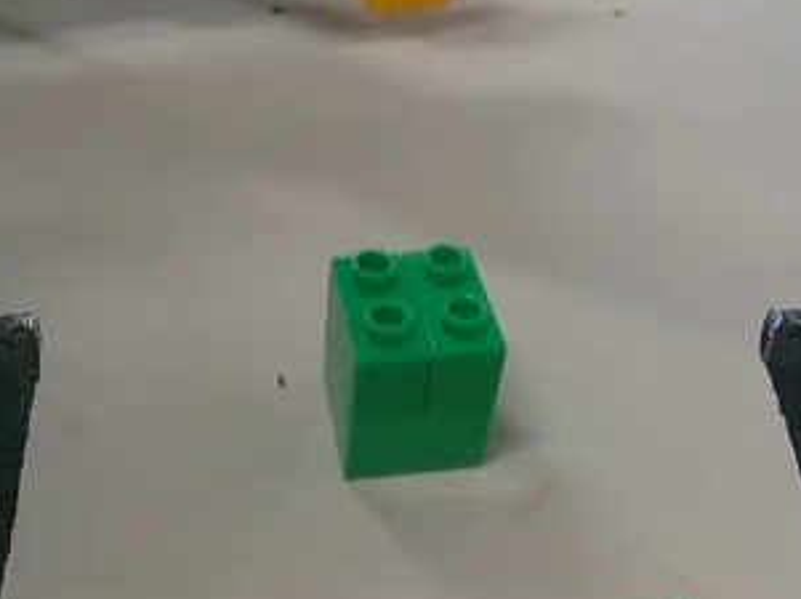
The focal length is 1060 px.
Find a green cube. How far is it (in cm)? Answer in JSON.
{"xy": [413, 355], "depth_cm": 20.0}
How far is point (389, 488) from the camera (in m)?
0.22
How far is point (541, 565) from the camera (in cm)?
20.4
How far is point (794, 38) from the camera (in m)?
0.37
